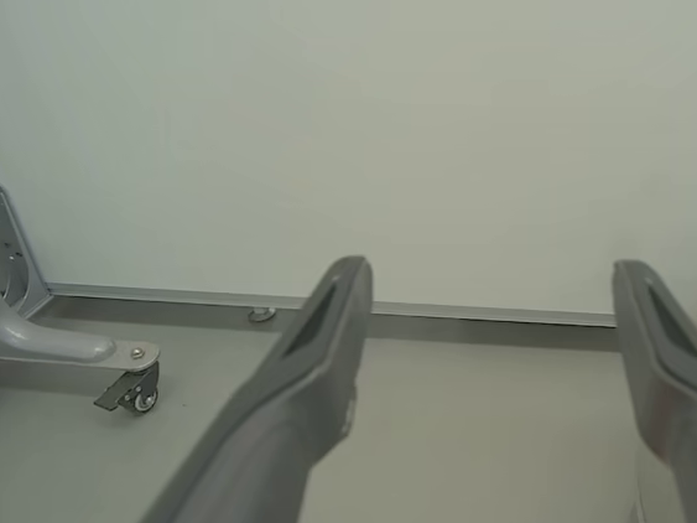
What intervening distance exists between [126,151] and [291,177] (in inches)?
8.01

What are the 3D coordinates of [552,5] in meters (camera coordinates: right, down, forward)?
(0.202, -0.257, 0.569)

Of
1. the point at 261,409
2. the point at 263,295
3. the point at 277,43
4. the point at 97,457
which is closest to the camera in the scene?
the point at 261,409

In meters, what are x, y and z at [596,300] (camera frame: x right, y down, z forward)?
(0.314, 0.052, 0.736)

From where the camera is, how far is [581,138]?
631 millimetres

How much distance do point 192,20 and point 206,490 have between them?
686mm

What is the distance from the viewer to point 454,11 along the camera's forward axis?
599 mm

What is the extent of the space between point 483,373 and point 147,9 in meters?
0.583

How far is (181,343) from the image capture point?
93.3 cm

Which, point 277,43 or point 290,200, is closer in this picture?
point 277,43

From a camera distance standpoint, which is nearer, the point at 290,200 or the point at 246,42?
the point at 246,42

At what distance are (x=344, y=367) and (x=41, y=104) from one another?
0.805 m

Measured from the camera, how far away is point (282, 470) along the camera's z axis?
3.11 inches

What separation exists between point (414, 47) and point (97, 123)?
1.301ft

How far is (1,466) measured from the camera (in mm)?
783

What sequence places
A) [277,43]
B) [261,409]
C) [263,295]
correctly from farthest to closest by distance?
[263,295], [277,43], [261,409]

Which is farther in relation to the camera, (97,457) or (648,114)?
(97,457)

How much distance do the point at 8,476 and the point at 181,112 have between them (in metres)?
0.454

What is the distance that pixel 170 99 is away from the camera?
0.738 metres

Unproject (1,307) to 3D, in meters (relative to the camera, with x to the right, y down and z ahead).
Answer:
(-0.408, 0.054, 0.815)

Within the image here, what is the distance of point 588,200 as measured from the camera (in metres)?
0.667

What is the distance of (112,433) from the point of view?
0.802 meters

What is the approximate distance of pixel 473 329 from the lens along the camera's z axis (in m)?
0.874
